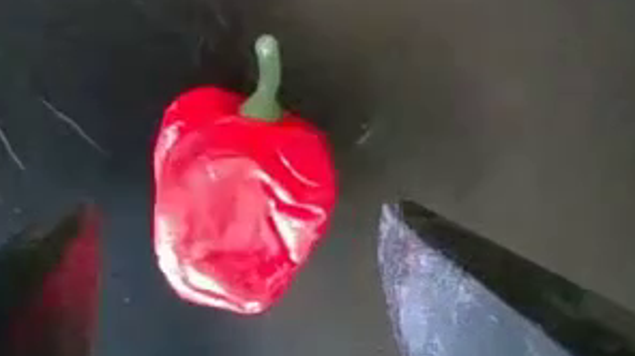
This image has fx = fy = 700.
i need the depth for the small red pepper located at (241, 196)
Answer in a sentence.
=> The distance between the camera and the small red pepper located at (241, 196) comes out to 9.5cm.
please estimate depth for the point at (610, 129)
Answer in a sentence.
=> The range from the camera to the point at (610, 129) is 13.3cm.
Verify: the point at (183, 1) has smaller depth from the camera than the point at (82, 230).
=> No.
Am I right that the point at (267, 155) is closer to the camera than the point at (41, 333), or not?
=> No.
